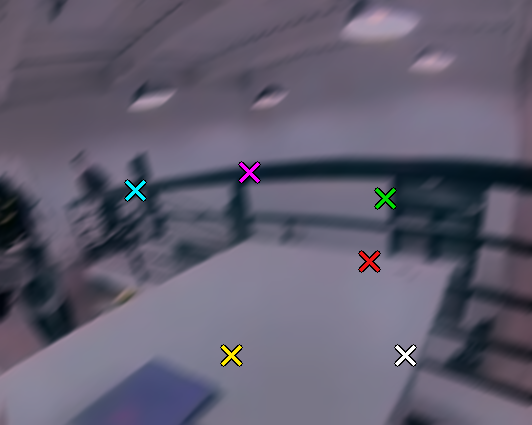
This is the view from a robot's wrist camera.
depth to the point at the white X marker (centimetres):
34
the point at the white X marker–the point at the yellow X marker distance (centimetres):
25
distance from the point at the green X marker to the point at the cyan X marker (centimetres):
525
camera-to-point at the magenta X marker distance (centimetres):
129
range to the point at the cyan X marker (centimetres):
200
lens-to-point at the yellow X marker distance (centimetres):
38
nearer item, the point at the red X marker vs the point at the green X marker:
point at the red X marker
